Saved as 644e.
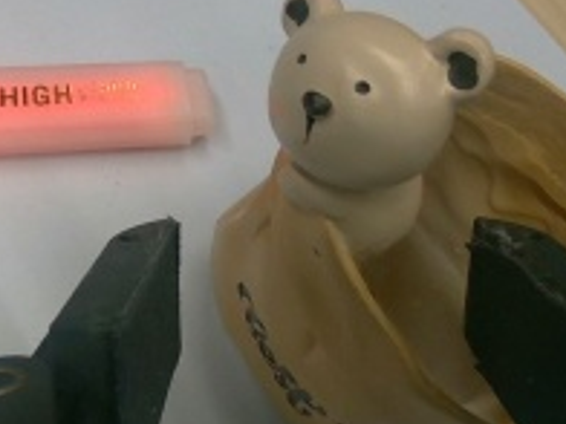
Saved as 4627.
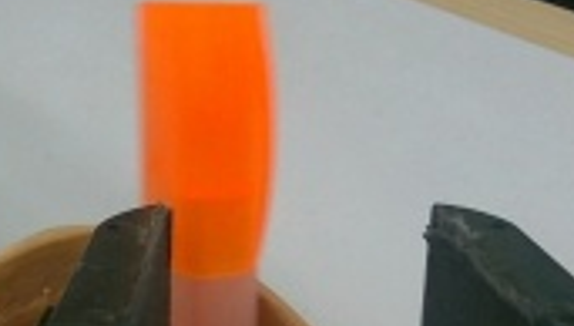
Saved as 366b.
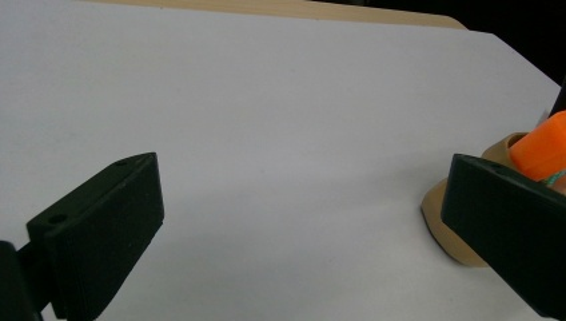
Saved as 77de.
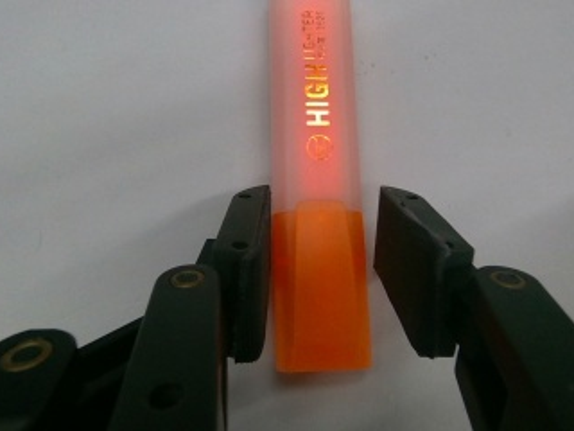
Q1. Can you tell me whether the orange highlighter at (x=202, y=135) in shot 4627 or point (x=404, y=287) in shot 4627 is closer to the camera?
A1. The orange highlighter at (x=202, y=135) in shot 4627.

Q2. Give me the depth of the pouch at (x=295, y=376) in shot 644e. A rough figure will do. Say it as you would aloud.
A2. One hundred twenty-seven millimetres.

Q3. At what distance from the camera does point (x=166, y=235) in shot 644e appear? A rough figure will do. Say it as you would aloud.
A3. Ninety-three millimetres.

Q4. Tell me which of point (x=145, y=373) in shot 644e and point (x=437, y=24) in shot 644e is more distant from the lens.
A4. Point (x=437, y=24) in shot 644e.

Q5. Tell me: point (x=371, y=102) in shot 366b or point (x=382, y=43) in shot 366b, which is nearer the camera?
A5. Point (x=371, y=102) in shot 366b.

